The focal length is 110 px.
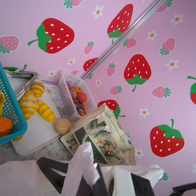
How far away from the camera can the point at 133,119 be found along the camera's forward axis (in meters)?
0.749

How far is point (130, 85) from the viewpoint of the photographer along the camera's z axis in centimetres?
76.7

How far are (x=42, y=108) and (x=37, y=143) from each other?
155 mm

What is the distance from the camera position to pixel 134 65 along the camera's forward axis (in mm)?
761

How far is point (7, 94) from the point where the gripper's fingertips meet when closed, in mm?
423

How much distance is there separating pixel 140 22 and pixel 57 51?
55.6 cm

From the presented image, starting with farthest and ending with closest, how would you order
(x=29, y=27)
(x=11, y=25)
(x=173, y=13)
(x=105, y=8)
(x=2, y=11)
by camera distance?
1. (x=173, y=13)
2. (x=105, y=8)
3. (x=29, y=27)
4. (x=11, y=25)
5. (x=2, y=11)

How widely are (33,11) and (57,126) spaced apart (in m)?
0.456

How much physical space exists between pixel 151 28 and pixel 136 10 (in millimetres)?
137

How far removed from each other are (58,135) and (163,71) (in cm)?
69.2

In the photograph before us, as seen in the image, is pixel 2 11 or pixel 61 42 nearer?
pixel 2 11

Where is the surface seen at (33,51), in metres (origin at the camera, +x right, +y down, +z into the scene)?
(-0.317, -0.211, 0.531)

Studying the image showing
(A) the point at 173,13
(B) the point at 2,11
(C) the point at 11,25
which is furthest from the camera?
(A) the point at 173,13

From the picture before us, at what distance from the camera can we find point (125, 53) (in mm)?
793

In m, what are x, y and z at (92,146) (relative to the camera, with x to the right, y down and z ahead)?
(-0.027, 0.210, 0.498)

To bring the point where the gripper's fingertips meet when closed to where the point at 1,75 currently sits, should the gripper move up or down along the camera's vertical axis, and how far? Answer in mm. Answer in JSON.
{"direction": "up", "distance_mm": 133}

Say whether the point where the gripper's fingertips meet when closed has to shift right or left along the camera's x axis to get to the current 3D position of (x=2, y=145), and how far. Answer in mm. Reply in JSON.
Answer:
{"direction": "left", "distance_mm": 323}

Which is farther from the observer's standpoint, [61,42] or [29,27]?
[61,42]

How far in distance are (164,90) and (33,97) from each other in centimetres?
72.3

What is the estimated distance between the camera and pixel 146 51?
2.389 ft

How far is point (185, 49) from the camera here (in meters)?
0.635

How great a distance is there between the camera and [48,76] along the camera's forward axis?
2.360ft

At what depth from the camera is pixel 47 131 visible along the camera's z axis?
1.679 feet

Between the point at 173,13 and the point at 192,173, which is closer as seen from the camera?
the point at 192,173

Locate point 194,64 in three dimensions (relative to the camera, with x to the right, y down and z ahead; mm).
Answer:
(510, -163, 613)

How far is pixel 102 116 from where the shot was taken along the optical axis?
0.461 meters

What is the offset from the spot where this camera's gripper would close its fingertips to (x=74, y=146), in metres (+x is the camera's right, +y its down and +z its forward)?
(-0.113, 0.168, 0.436)
